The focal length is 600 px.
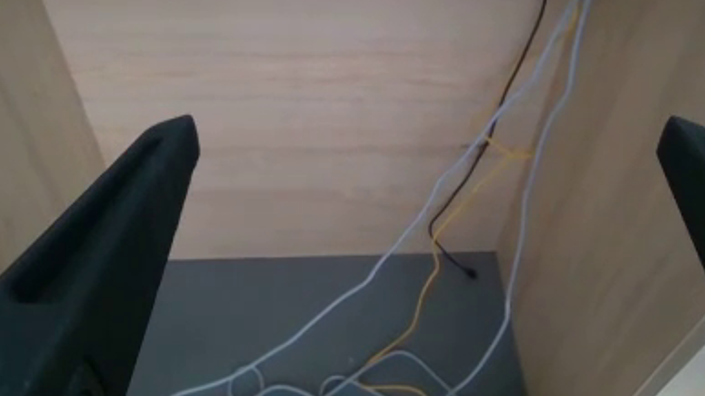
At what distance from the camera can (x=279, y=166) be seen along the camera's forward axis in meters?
1.020

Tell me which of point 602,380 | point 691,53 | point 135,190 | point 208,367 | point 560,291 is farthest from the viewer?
point 208,367

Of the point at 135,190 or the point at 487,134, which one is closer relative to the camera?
the point at 135,190

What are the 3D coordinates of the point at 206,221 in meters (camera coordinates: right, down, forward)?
(-0.266, 0.043, 1.125)

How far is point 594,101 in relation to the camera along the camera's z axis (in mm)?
759

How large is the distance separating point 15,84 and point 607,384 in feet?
2.664

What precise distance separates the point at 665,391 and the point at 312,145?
0.604 meters

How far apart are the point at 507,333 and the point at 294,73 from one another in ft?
2.035

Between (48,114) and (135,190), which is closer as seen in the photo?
(135,190)

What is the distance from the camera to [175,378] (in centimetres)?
106.0

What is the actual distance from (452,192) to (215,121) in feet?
1.421

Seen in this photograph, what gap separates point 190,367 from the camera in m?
1.070

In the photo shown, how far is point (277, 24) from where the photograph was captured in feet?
2.648

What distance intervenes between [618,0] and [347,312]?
71.1 centimetres

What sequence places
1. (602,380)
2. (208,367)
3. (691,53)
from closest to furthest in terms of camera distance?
(691,53)
(602,380)
(208,367)

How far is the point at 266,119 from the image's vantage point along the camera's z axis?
36.94 inches

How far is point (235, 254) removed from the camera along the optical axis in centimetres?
120.5

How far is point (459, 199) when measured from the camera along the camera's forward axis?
3.611 ft

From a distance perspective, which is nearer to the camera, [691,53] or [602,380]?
[691,53]

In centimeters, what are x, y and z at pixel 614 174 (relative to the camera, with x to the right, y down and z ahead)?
(32.2, -2.8, 72.2)

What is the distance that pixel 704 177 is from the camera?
0.112 metres

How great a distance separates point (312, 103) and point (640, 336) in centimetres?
54.7

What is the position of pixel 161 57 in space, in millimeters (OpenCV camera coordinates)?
(-266, -195, 843)
